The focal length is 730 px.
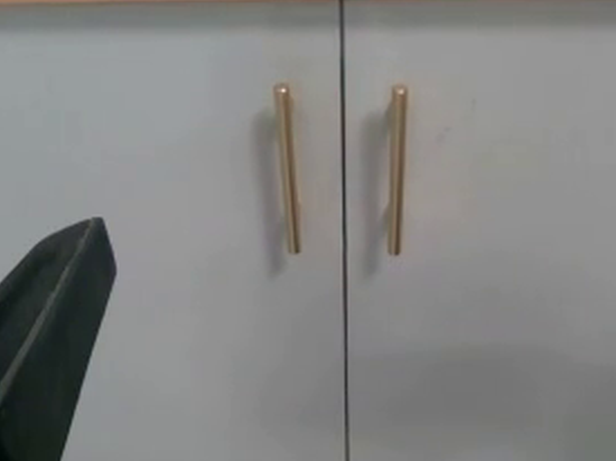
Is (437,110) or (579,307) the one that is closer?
(437,110)

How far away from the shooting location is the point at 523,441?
772 mm

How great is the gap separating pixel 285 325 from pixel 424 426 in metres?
0.21

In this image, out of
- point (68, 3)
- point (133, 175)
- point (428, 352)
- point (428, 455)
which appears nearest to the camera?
point (68, 3)

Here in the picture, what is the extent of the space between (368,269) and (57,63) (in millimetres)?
296

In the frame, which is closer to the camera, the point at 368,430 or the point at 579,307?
the point at 579,307

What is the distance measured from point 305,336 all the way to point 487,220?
8.13 inches

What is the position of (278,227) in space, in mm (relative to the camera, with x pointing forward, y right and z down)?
(604, -24, -1)

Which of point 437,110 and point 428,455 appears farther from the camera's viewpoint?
point 428,455

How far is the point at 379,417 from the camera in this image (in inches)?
29.81

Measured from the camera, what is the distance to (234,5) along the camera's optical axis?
49.3cm

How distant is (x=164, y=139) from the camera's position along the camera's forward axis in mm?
558

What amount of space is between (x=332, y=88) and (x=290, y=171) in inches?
2.63

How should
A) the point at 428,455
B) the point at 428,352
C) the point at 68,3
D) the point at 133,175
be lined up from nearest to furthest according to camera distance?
the point at 68,3 < the point at 133,175 < the point at 428,352 < the point at 428,455

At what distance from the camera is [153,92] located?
0.53m

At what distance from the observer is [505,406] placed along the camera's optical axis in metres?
0.74

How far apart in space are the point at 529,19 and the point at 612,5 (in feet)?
0.18

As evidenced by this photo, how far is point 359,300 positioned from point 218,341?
144 millimetres

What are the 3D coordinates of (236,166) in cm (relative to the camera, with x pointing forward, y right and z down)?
(57.1, -5.5, -4.8)

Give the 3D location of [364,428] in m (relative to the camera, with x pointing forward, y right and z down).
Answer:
(0.769, 0.061, 0.216)

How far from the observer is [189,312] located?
0.67m

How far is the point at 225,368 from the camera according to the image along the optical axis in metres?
0.71

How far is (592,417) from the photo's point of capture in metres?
0.74
